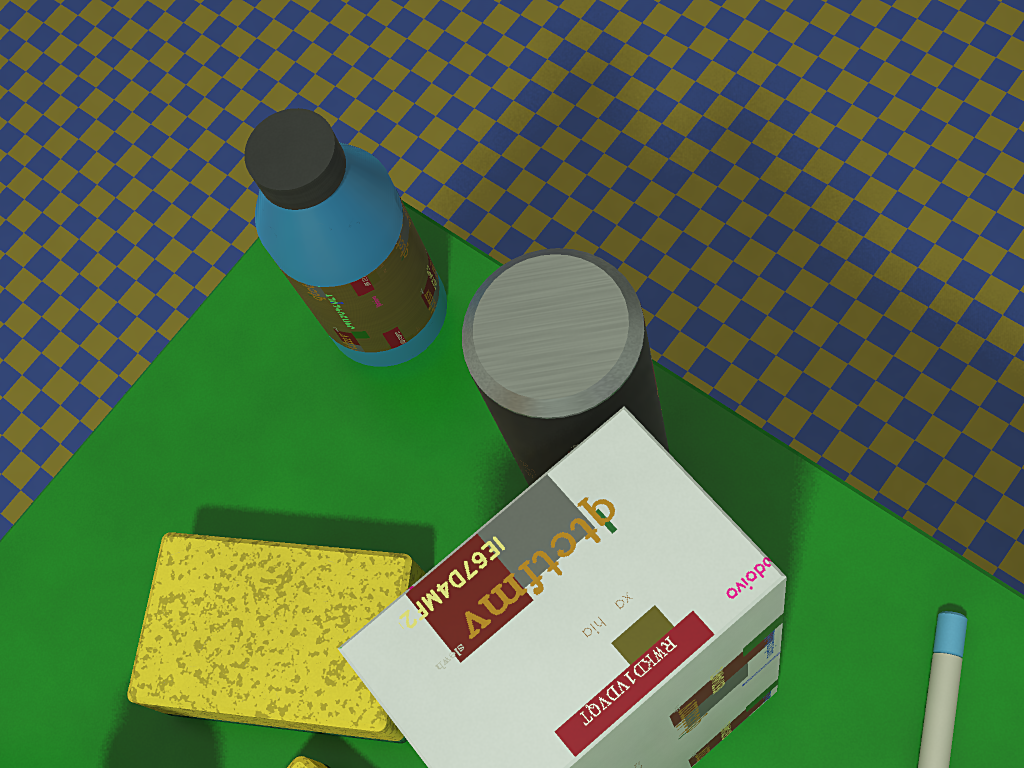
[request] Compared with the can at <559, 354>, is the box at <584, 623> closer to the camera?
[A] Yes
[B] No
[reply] [A]
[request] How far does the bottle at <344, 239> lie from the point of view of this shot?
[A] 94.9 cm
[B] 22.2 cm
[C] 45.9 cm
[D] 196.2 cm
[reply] [C]
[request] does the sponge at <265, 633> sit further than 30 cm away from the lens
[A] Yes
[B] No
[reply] [A]
